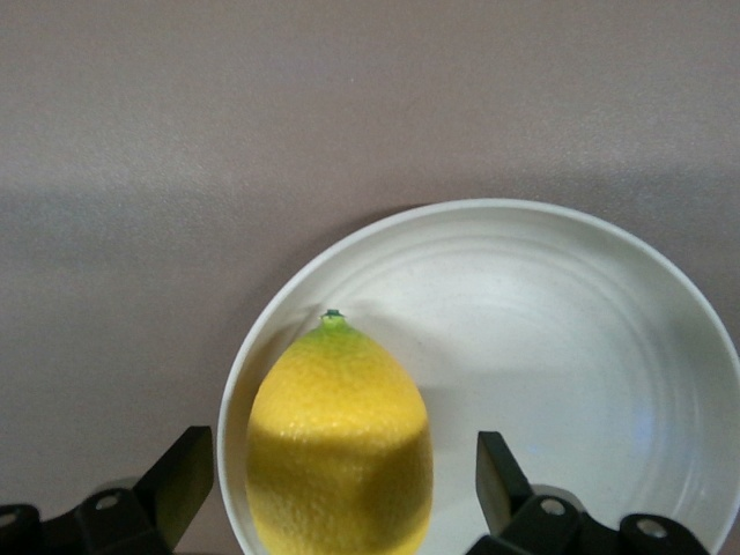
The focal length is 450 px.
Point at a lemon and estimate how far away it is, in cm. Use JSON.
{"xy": [340, 444], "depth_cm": 12.8}
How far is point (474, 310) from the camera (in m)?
0.17
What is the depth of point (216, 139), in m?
0.17
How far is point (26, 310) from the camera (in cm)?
18.5
